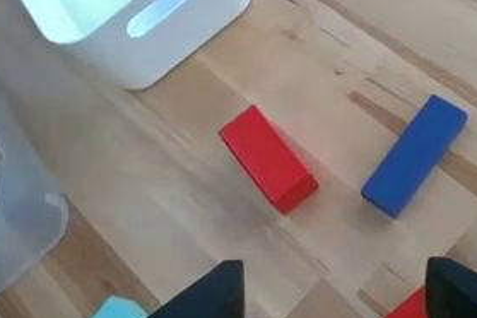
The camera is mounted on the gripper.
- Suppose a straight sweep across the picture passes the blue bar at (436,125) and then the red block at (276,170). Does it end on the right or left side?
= left
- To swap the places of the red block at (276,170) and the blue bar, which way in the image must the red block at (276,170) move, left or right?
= right
